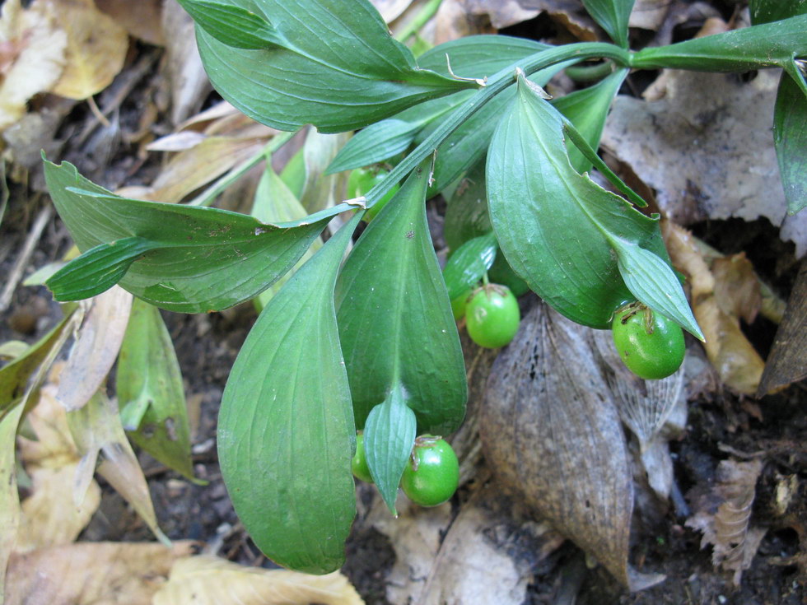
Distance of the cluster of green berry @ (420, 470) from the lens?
About 18 cm
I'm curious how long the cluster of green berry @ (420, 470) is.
About 2 cm
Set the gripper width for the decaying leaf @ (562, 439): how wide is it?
About 3 cm
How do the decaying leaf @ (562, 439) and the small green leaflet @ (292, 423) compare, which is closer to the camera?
The small green leaflet
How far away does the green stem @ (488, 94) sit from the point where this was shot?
About 18 cm
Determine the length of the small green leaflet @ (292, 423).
About 7 cm
